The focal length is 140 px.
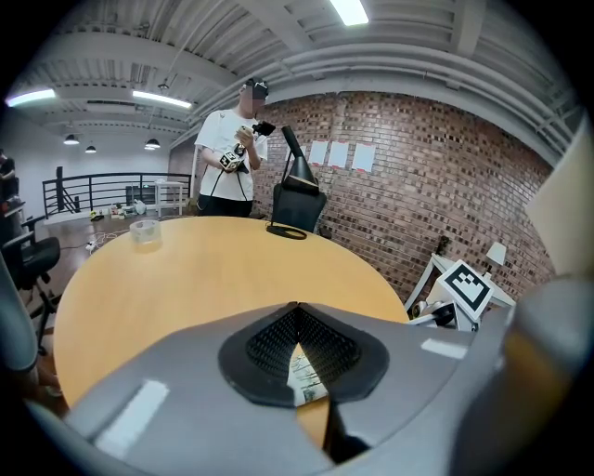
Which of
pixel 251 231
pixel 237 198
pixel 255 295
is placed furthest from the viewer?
pixel 237 198

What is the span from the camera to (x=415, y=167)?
1064 millimetres

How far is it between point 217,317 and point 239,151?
2.973 feet

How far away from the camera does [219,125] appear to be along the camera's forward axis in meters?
0.716

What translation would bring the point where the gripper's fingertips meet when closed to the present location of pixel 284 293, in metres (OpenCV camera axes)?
(-0.035, 0.080, 0.199)

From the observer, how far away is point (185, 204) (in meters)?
3.210

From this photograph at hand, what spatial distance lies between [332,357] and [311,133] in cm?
208.2

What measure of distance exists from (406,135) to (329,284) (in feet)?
5.574

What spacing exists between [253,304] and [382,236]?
4.895 ft

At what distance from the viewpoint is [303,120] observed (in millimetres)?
1614

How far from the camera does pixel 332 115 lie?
4.589 feet

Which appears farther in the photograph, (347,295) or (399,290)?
(399,290)

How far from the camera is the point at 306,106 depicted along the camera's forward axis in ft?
5.062

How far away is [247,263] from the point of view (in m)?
0.393

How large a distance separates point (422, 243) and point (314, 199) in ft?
3.939

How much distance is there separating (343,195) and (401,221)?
679 mm

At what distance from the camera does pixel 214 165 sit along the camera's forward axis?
73.9 cm

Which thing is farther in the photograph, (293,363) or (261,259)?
(261,259)

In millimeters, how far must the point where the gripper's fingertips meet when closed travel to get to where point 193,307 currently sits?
233

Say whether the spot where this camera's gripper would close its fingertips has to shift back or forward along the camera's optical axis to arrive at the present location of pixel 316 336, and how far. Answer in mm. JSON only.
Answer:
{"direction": "back", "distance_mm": 27}

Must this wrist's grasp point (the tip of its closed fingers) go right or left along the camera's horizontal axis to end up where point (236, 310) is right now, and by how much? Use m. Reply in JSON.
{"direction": "left", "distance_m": 0.120}

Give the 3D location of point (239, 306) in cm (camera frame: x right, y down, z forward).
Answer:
(-10.9, 13.7, 24.5)

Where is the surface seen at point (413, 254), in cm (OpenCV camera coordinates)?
(121.4, 19.2, 119.9)

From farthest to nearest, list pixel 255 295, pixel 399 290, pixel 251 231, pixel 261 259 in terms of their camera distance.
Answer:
pixel 399 290, pixel 251 231, pixel 261 259, pixel 255 295

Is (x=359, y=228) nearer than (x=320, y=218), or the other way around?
(x=359, y=228)

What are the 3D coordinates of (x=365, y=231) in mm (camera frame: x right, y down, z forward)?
(757, -42, 1449)

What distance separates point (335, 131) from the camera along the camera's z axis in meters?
1.425
